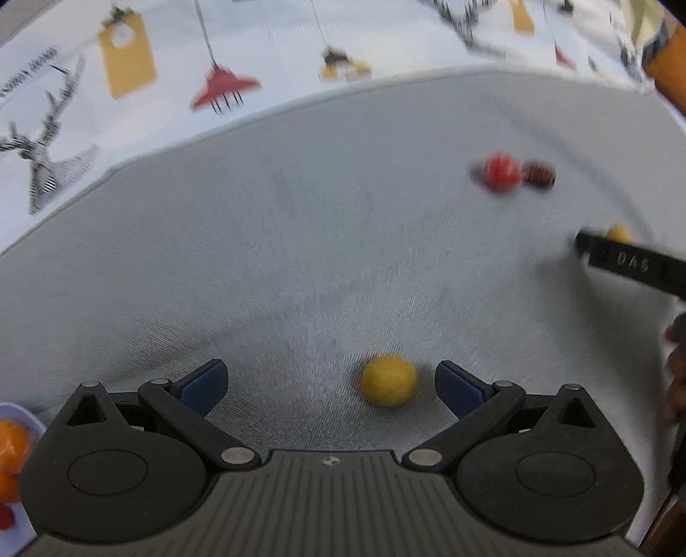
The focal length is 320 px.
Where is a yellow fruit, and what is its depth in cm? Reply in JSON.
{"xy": [388, 380], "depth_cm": 13.6}
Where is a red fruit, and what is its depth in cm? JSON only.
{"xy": [502, 174], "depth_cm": 20.2}
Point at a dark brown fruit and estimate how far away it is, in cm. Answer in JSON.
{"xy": [539, 175], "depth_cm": 20.5}
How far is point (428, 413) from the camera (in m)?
0.14
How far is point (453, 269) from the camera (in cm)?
17.6
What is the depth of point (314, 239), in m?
0.19
